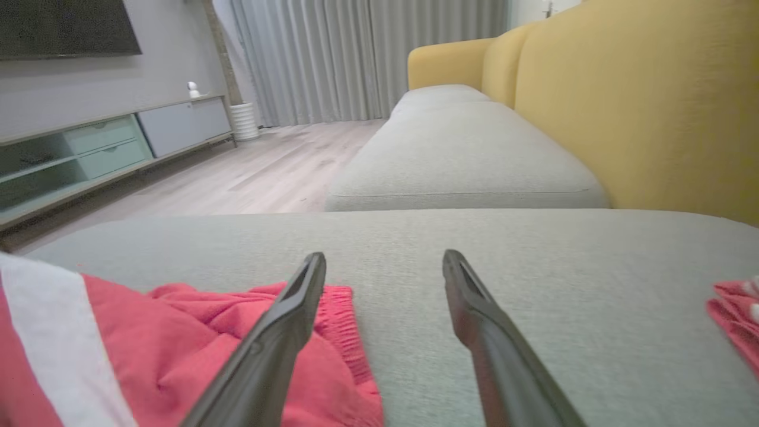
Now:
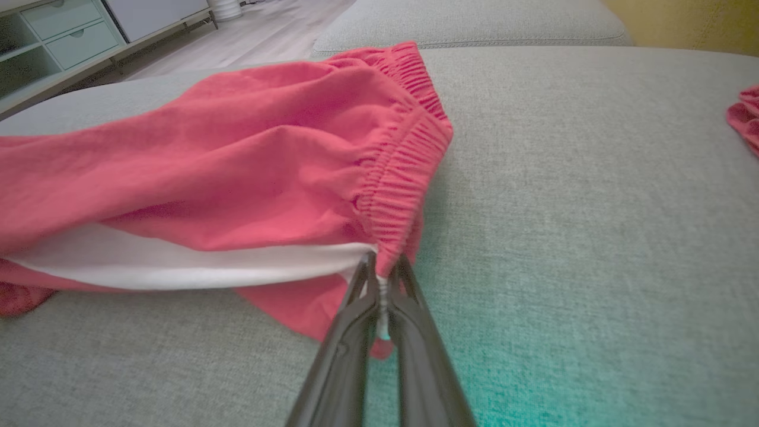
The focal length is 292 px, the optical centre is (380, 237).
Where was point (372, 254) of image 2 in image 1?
out of view
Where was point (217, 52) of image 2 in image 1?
[234, 168]
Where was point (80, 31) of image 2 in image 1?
[114, 147]
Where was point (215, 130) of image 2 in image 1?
hidden
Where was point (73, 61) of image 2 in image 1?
[102, 171]
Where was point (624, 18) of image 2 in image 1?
[593, 167]
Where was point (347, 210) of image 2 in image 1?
out of view
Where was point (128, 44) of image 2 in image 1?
[155, 158]
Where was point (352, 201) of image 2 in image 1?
out of view
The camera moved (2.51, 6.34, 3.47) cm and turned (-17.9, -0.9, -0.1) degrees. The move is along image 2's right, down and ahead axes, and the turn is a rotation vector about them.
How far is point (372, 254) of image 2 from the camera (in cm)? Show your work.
Match in image 1: out of view, so can't triangulate
Depth by eye: about 10.2 cm
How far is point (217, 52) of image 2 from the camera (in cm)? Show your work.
Match in image 1: (234, 168)
Lens distortion: small
With the camera's turn undone = (234, 168) rotated by (17.9, 0.9, 0.1) degrees = (220, 61)
Disparity in y = 61 - 52 = 9 px, too small to triangulate
Depth by eye: about 189.4 cm
